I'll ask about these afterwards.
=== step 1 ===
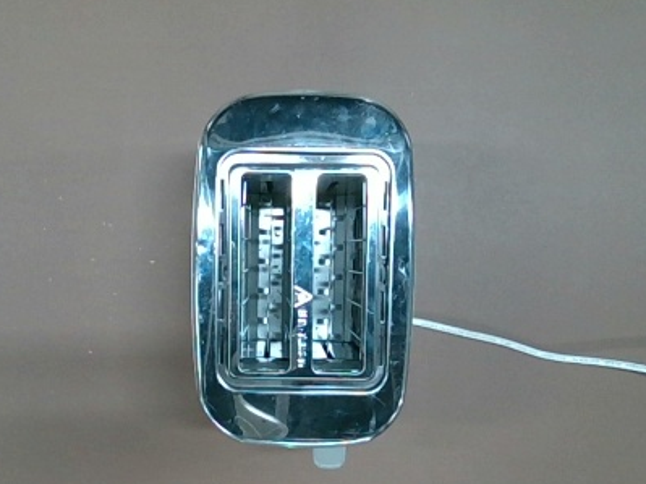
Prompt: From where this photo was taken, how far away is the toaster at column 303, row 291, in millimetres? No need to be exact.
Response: It's 435 mm away.

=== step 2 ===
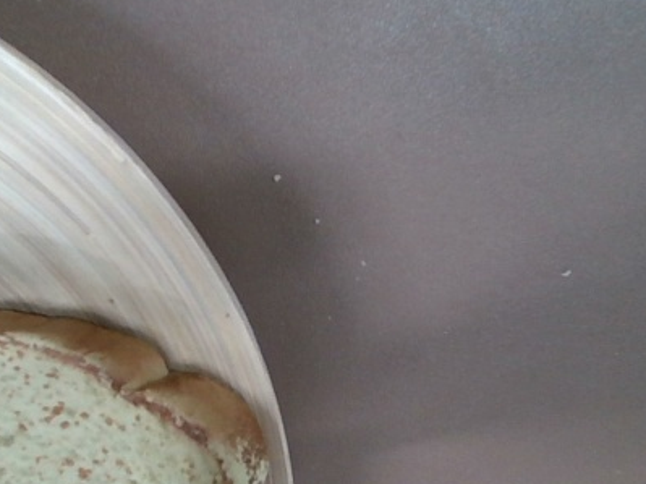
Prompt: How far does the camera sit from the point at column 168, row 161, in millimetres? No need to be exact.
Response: The point at column 168, row 161 sits about 181 mm away.

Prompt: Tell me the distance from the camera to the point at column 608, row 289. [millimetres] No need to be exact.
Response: Somewhere near 197 mm.

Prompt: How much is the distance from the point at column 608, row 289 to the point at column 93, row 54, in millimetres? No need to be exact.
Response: Around 166 mm.

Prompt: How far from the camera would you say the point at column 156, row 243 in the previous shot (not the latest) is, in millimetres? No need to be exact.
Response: The camera is 607 mm from the point at column 156, row 243 in the previous shot (not the latest).

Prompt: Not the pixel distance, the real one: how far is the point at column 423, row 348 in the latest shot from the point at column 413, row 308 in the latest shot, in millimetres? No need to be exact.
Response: approx 14 mm

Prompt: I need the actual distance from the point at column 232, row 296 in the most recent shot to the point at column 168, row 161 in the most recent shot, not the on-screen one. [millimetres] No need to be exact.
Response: Estimated: 60 mm.

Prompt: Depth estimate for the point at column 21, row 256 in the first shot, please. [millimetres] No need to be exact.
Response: About 597 mm from the camera.

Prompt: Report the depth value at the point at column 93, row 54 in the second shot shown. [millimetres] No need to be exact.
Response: Close to 174 mm.

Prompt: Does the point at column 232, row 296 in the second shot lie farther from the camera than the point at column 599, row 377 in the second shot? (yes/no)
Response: No.

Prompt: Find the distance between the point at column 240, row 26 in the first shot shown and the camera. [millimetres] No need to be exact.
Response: I'd say 615 mm.

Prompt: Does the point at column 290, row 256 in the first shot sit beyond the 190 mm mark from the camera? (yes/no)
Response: Yes.

